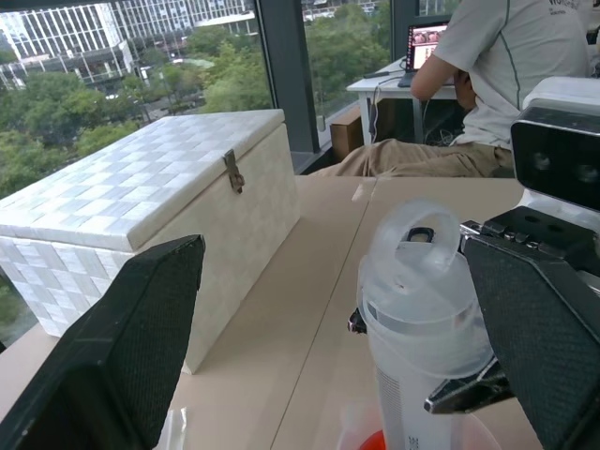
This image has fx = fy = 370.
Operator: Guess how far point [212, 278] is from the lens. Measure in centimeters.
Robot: Maybe 39.2 cm.
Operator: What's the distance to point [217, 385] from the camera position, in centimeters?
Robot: That's 35.8 cm.
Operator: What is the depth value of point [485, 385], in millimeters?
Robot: It's 120 mm away.
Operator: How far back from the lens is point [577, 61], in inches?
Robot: Estimated at 37.6 in.
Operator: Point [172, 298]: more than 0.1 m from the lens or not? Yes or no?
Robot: No
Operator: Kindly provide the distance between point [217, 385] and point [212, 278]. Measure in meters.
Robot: It comes to 0.105 m.
